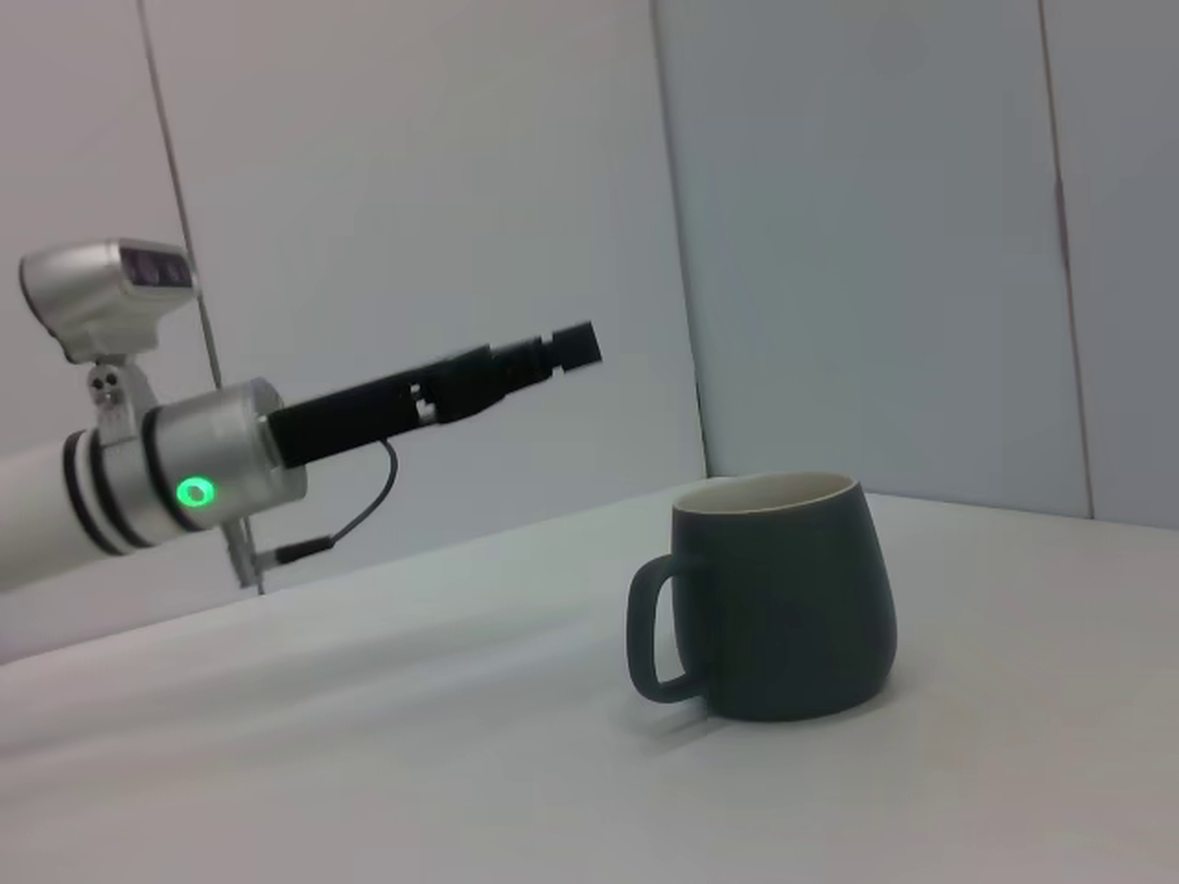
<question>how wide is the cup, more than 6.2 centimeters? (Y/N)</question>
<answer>Y</answer>
